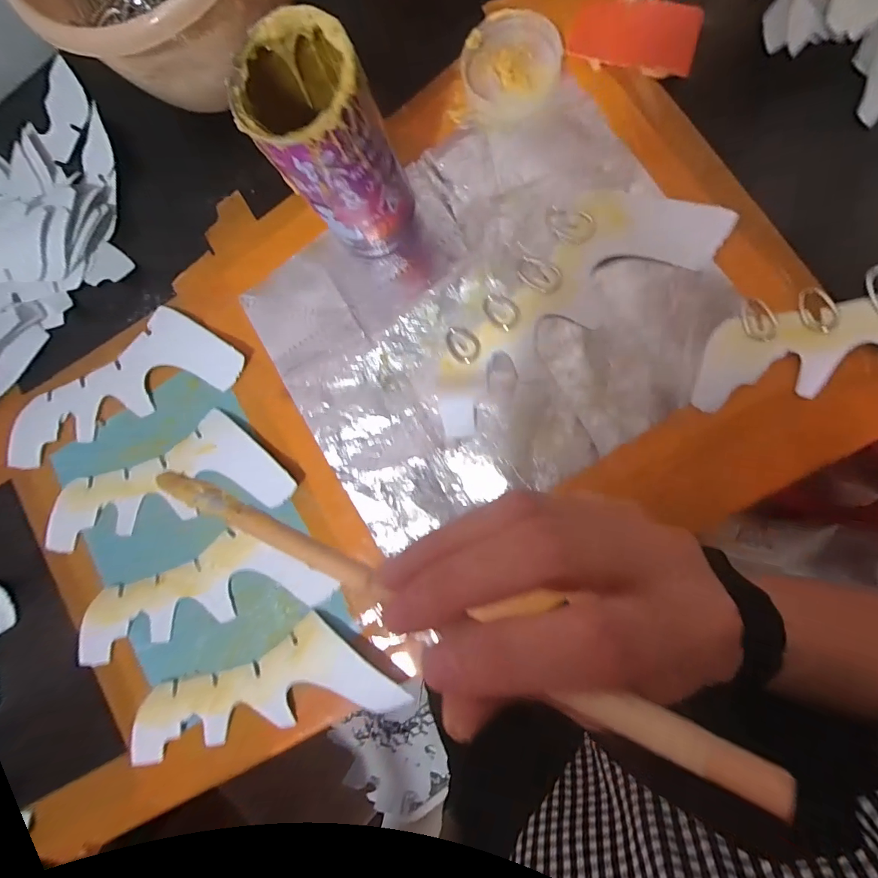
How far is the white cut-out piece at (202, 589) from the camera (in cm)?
33.2
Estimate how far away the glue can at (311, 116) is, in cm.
26.4
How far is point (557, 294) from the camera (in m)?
0.288
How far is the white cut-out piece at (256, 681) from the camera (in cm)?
31.6
